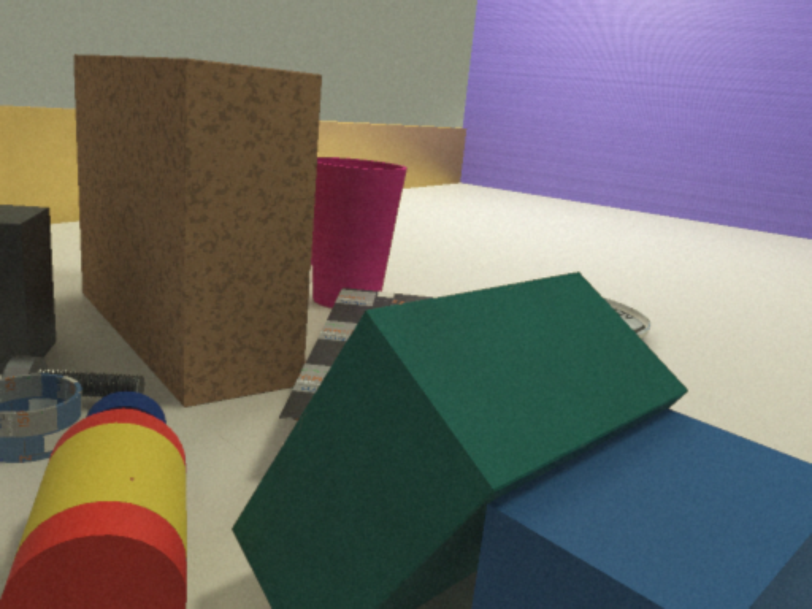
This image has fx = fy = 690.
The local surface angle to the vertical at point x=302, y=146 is 0°.
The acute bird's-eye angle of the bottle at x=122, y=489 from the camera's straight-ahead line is 19°.
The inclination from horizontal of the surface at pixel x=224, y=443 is 0°.
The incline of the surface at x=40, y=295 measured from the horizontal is 90°.
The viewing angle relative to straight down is 74°.
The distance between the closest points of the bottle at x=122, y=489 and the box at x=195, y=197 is 6.1 cm.
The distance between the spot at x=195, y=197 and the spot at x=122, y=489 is 15.7 cm.
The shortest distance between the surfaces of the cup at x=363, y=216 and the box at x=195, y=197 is 7.3 cm.
